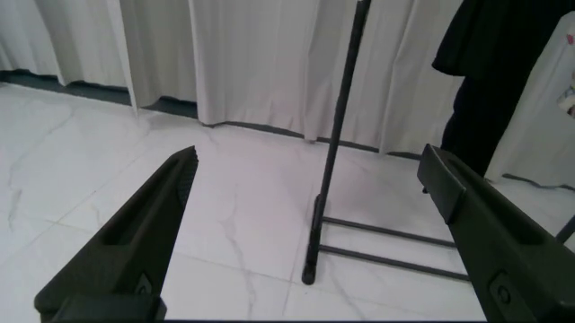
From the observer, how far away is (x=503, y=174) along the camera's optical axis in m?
1.506

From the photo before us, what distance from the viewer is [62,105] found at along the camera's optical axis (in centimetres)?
165.2

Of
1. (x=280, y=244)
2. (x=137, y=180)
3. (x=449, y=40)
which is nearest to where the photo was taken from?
(x=449, y=40)

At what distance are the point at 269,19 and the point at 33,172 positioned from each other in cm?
119.5

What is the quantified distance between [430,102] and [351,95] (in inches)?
15.54

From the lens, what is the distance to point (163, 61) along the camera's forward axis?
1.606m

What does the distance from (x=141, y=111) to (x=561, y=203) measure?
221.1cm

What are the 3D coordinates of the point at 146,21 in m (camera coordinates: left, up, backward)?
(0.704, 0.711, -1.447)

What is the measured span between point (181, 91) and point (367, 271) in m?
1.388

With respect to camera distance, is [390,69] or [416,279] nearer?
[416,279]

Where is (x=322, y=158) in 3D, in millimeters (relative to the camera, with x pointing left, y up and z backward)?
(-180, 26, -1482)

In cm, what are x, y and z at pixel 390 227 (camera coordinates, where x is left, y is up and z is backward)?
(-39.9, -24.8, -113.4)

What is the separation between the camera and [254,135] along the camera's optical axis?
1.607m

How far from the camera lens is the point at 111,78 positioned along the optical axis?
1726mm

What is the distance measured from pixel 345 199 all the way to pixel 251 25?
0.929 meters

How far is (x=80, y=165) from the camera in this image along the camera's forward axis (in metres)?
1.232

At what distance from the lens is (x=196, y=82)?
1494 mm

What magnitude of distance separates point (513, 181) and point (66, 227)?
195.5 centimetres

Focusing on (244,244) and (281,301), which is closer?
(281,301)

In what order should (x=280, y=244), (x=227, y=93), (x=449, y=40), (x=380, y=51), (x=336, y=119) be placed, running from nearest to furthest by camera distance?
(x=449, y=40)
(x=336, y=119)
(x=280, y=244)
(x=380, y=51)
(x=227, y=93)

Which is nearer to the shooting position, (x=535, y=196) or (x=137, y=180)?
(x=137, y=180)

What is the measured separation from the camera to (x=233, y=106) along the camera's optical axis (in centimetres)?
163.9

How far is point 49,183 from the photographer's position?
1117mm
